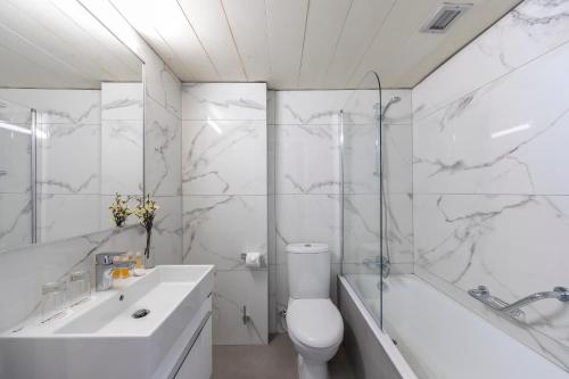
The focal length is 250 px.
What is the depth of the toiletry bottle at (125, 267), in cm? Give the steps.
Edges: (125, 254), (125, 278)
Physical span ~ 11.9 cm
Span in the image = 278 - 254 = 24 px
Distance from the camera = focal length * physical span / span in the image = 250 * 11.9 / 24 = 124.0 cm
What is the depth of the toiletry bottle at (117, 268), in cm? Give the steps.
Edges: (117, 255), (117, 279)
Physical span ~ 11.2 cm
Span in the image = 279 - 255 = 24 px
Distance from the camera = focal length * physical span / span in the image = 250 * 11.2 / 24 = 116.7 cm
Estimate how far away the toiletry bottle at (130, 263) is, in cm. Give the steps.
Edges: (130, 252), (130, 276)
Physical span ~ 11.8 cm
Span in the image = 276 - 252 = 24 px
Distance from the camera = focal length * physical span / span in the image = 250 * 11.8 / 24 = 122.9 cm
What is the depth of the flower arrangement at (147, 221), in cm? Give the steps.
Edges: (152, 197), (143, 254)
Physical span ~ 34.2 cm
Span in the image = sqrt((152 - 143)**2 + (254 - 197)**2) = 58 px
Distance from the camera = focal length * physical span / span in the image = 250 * 34.2 / 58 = 147.4 cm
